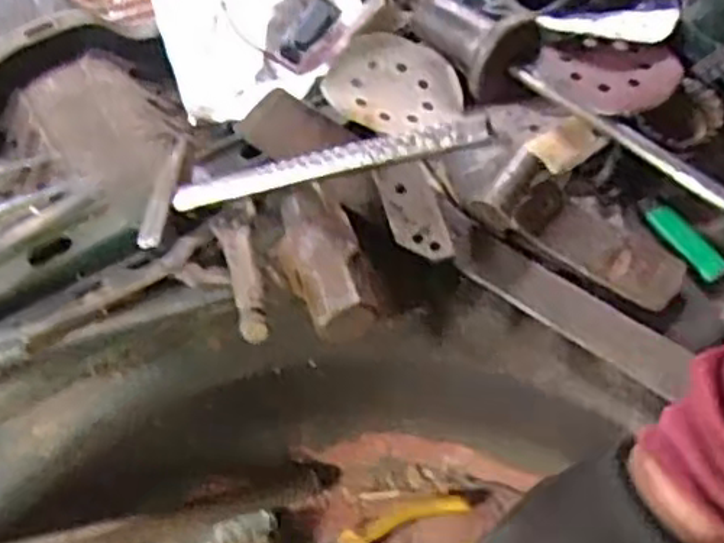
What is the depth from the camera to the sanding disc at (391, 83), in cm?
75.3
